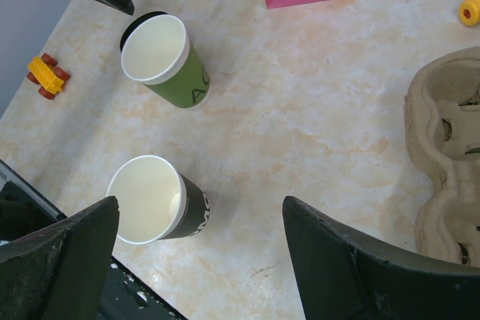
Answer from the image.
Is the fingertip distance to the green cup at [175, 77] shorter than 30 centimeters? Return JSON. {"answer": true}
